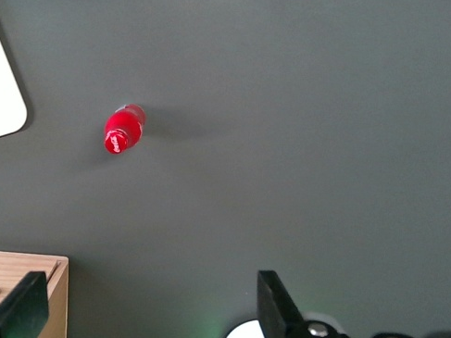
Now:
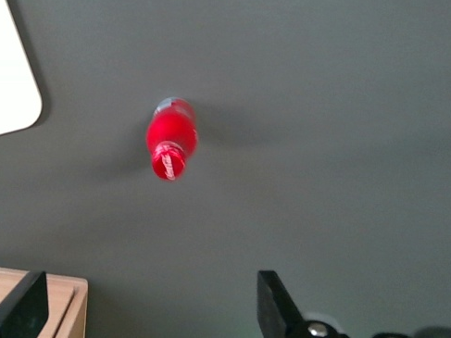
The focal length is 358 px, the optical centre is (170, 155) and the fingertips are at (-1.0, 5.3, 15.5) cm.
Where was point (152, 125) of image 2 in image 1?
[108, 120]
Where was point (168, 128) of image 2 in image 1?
[117, 120]
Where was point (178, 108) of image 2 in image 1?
[129, 109]
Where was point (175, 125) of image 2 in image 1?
[123, 118]
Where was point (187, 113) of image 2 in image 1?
[136, 112]
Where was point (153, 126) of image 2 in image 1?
[108, 121]
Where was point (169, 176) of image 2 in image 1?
[116, 151]
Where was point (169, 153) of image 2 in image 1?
[116, 135]
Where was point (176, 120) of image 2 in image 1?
[125, 116]
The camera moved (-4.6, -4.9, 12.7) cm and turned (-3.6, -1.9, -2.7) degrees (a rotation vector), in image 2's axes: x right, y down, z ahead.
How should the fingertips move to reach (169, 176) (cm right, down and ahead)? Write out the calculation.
In image 1: (116, 151)
Lens distortion: small
With the camera's turn undone = (116, 151) rotated by (3.6, 1.9, 2.7) degrees = (129, 126)
Disparity in y = 126 - 176 = -50 px
Pixels from centre = 126 - 155 = -29 px
Depth = (focal length × move down - pixels from centre × move ahead) / disparity = (358 × (-4.9) - (-29) × 12.7) / (-50) = (-1754.2 - (-368.3)) / (-50) = -1385.9 / (-50) = 27.7 cm
Right of the camera = (x - centre x) × depth / focal length = (169 - 170) × 27.7 / 358 = -0.1 cm
Down from the camera = (y - centre y) × depth / focal length = (176 - 155) × 27.7 / 358 = 1.6 cm
Offset = (right, down, depth) - fingertips = (-0.1, 1.6, 27.7) - (-1.0, 5.3, 15.5) = (0.9, -3.7, 12.2) cm
Would the fingertips close on that exact spot? no
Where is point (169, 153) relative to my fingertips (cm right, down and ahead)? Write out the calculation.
In image 1: (116, 135)
Lens distortion: small
With the camera's turn undone = (116, 135) rotated by (3.6, 1.9, 2.7) degrees = (129, 110)
Disparity in y = 110 - 153 = -43 px
Pixels from centre = 110 - 155 = -45 px
Depth = (focal length × move down - pixels from centre × move ahead) / disparity = (358 × (-4.9) - (-45) × 12.7) / (-43) = (-1754.2 - (-571.5)) / (-43) = -1182.7 / (-43) = 27.5 cm
Right of the camera = (x - centre x) × depth / focal length = (169 - 170) × 27.5 / 358 = -0.1 cm
Down from the camera = (y - centre y) × depth / focal length = (153 - 155) × 27.5 / 358 = -0.2 cm
Offset = (right, down, depth) - fingertips = (-0.1, -0.2, 27.5) - (-1.0, 5.3, 15.5) = (0.9, -5.5, 12.0) cm
Would the fingertips close on that exact spot? no
